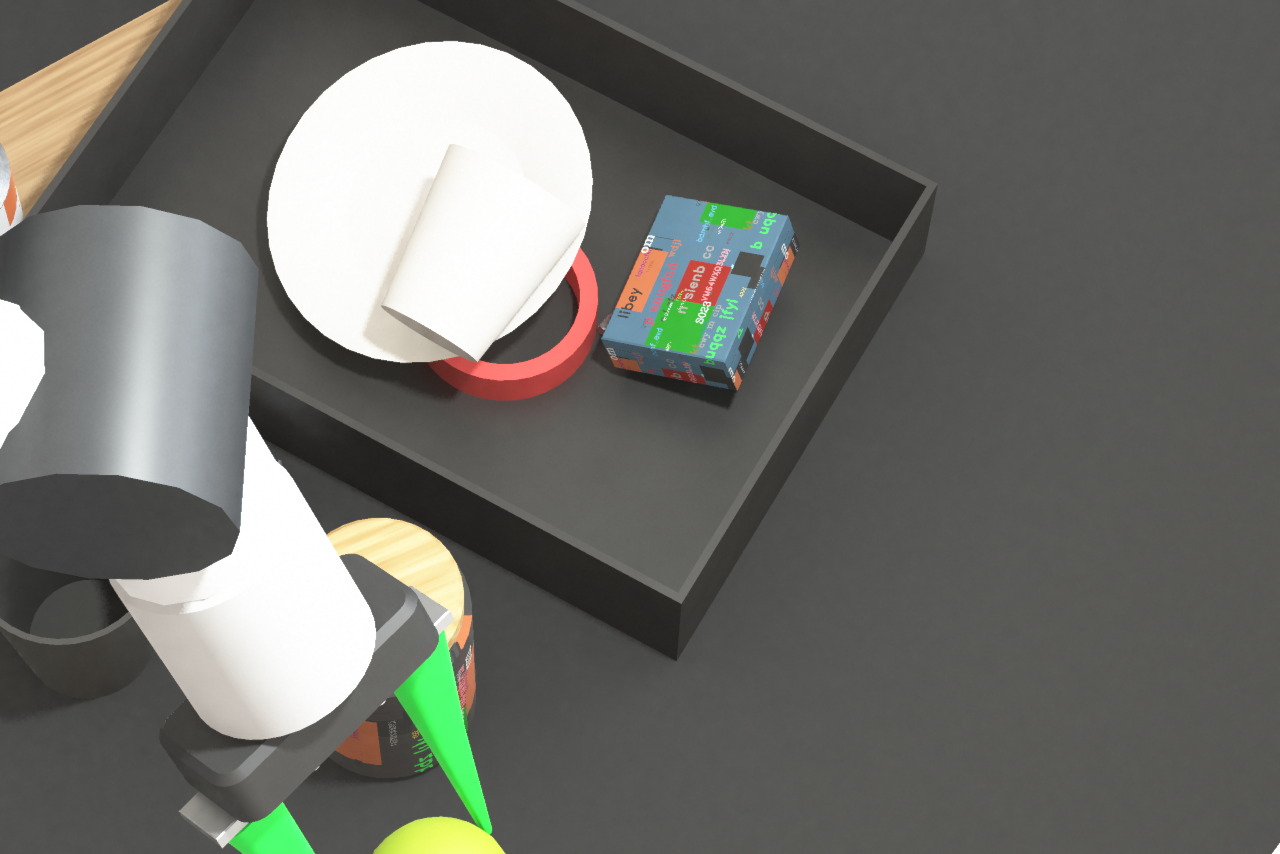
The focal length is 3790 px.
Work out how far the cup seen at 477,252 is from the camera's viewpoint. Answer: about 6.0 ft
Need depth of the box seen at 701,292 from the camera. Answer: about 6.2 ft
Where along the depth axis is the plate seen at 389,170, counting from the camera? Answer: about 6.3 ft
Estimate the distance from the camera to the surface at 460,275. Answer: about 6.0 ft
